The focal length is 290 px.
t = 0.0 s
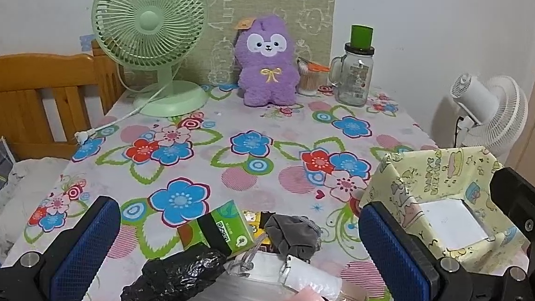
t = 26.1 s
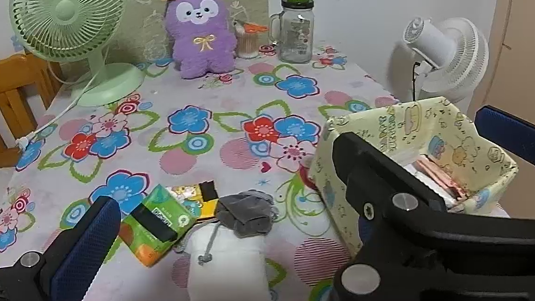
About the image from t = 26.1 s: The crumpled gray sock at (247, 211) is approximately 61mm in width.
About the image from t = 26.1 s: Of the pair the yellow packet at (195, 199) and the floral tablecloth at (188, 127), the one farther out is the floral tablecloth.
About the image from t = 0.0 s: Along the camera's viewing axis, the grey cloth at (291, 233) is 270mm out.
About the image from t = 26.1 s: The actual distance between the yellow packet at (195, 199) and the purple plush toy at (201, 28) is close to 383mm.
